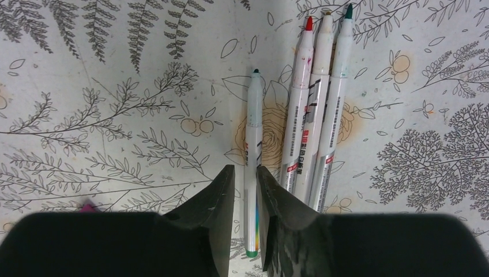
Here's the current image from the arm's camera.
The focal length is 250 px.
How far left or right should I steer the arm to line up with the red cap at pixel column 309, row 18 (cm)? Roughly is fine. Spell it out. Three centimetres to the right.
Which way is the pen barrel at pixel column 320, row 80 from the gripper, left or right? Right.
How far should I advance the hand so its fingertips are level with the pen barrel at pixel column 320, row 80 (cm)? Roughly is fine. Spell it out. Three centimetres.
